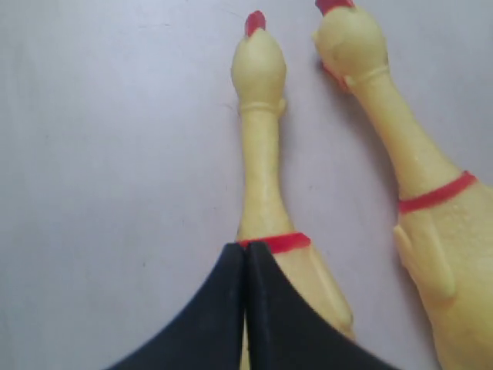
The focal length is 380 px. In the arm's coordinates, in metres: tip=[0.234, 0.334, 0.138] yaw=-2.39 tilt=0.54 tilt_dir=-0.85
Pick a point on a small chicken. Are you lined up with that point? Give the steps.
Small chicken: pixel (444, 229)
Spot straight below the gripper: (235, 253)
Error right in the image: about 0.123 m
Error up in the image: about 0.019 m
Image right, in the arm's axes = (cos(yaw), sin(yaw)) = (cos(-2.39), sin(-2.39)) = (-0.731, -0.683)
Image up, in the arm's axes = (-sin(yaw), cos(yaw)) = (0.683, -0.731)
Move = error right * image right + error up * image up = 0.123 * (-0.731, -0.683) + 0.019 * (0.683, -0.731) = (-0.077, -0.098) m
Goal = tip + move = (0.234, 0.334) + (-0.077, -0.098) = (0.157, 0.236) m
Length of the move = sqrt((-0.077)^2 + (-0.098)^2) = 0.125 m
Lined up (within 0.02 m)? 0.125 >= 0.02, so no
